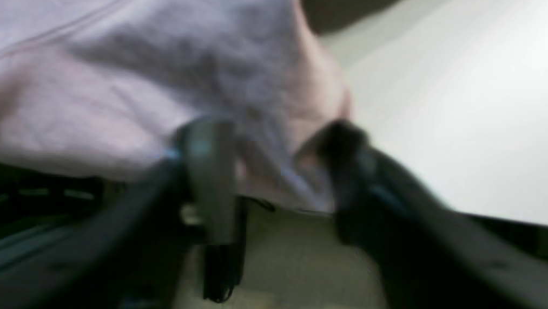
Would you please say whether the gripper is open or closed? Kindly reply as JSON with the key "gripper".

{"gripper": "open"}

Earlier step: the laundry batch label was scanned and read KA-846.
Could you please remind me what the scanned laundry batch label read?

KA-846

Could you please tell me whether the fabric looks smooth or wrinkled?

Wrinkled

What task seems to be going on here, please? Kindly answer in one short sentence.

The gripper seems to be handling a piece of cloth, perhaps to fold or arrange it.

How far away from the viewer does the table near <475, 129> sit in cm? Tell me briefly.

Somewhere near 11.8 centimetres.

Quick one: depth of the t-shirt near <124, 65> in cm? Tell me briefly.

I'd say 11.3 centimetres.

